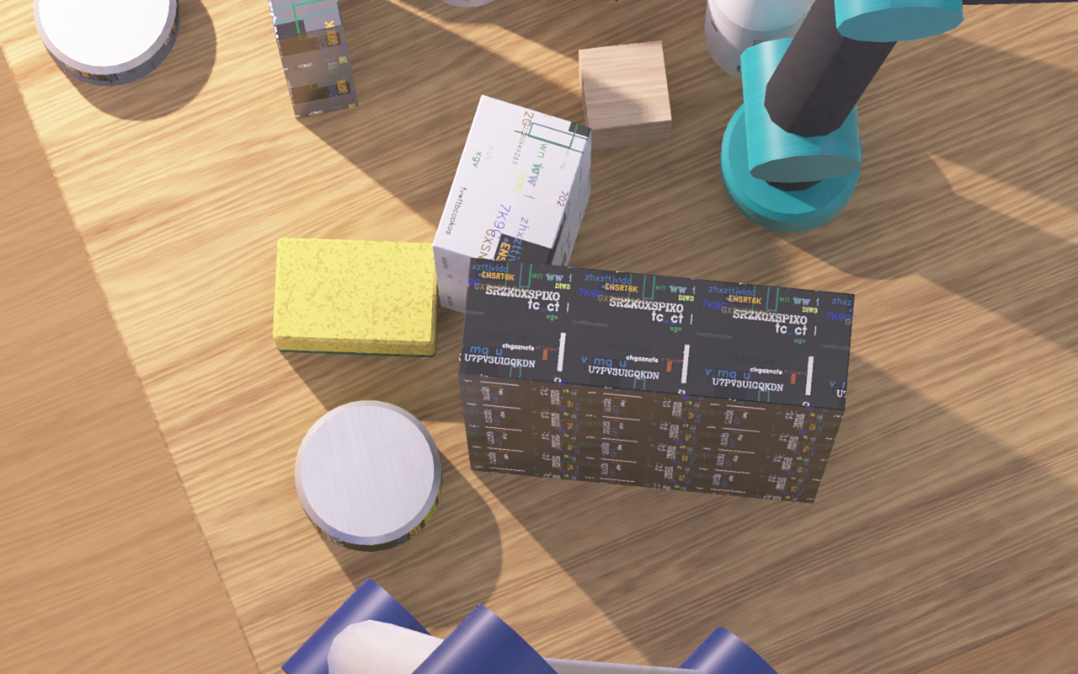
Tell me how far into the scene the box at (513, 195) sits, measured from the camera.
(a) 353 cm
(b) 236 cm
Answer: (b)
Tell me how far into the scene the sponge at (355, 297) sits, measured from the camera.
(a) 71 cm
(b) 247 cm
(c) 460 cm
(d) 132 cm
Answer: (b)
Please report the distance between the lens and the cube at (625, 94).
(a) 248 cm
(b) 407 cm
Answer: (a)
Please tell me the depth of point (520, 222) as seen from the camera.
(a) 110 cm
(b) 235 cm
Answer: (b)
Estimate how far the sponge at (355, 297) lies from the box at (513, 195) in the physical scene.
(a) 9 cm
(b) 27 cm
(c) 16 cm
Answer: (c)
